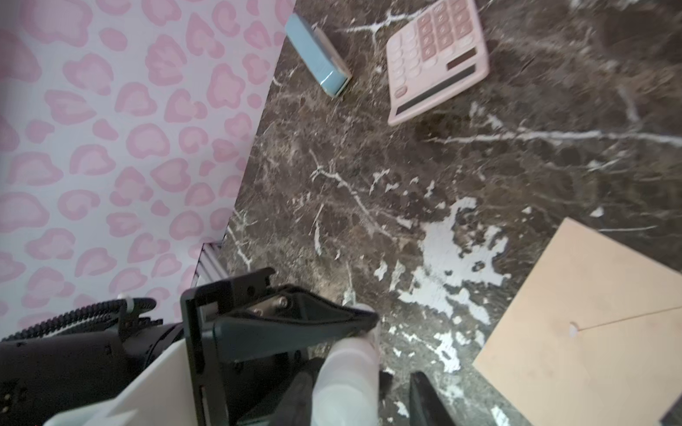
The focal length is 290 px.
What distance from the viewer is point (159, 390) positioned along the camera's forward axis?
14.2cm

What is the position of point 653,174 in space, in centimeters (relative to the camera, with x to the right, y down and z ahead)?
(24.4, -2.8, 21.1)

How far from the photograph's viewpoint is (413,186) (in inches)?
14.15

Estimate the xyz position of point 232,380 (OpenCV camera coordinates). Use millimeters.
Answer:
(-56, 82, 162)

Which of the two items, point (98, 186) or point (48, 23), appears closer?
point (48, 23)

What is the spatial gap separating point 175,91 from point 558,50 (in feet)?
2.107

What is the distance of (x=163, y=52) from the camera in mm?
560

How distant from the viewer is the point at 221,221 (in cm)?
76.5

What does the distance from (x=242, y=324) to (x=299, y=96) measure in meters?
0.467

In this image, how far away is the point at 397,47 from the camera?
37.3 centimetres

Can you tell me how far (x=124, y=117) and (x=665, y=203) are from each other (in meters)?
0.759

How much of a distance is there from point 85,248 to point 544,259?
2.526ft

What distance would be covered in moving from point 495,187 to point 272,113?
464 mm

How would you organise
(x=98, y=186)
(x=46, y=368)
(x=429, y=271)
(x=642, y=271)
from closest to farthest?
(x=46, y=368), (x=642, y=271), (x=429, y=271), (x=98, y=186)

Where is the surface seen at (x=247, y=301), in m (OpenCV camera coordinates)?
(-0.058, 0.051, 0.190)

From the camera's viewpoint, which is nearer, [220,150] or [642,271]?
[642,271]

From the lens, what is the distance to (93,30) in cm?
49.4

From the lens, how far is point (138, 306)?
0.267m

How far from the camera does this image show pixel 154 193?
646mm

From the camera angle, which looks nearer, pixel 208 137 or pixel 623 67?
pixel 623 67

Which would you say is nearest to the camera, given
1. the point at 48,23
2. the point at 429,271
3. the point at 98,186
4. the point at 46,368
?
the point at 46,368

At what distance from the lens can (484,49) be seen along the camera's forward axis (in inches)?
11.22

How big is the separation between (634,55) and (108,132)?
75.3 centimetres
